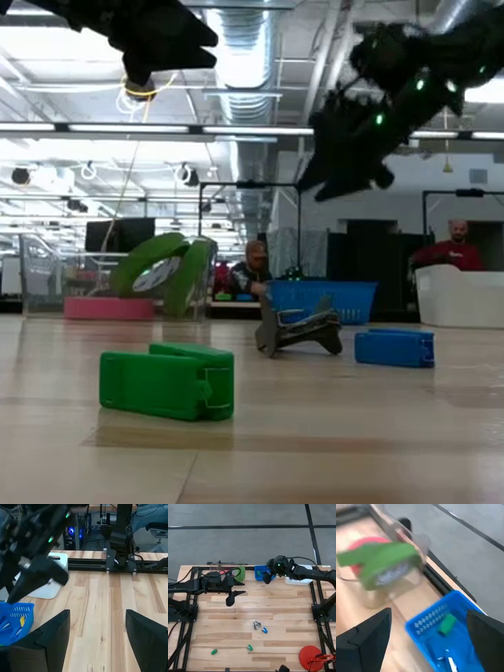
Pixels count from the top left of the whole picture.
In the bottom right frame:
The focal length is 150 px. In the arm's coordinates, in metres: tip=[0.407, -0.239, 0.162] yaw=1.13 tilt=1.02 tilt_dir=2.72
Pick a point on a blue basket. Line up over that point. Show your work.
Blue basket: at (447, 629)
Spot straight below the gripper: (424, 656)
Offset right in the picture ≈ 0.042 m
Offset up in the picture ≈ 0.052 m
Picture right, in the arm's axes = (cos(yaw), sin(yaw)) = (cos(1.13), sin(1.13)) = (0.427, 0.904)
Picture up, in the arm's axes = (-sin(yaw), cos(yaw)) = (-0.904, 0.427)
Move = offset right × picture right + offset up × picture up = 0.042 × (0.427, 0.904) + 0.052 × (-0.904, 0.427) = (-0.029, 0.060) m
Goal = tip + move = (0.407, -0.239) + (-0.029, 0.060) = (0.378, -0.179) m
Distance to move = √((-0.029)² + 0.060²) = 0.067 m
Already lined up (within 0.02 m)? 0.067 ≥ 0.02, so no
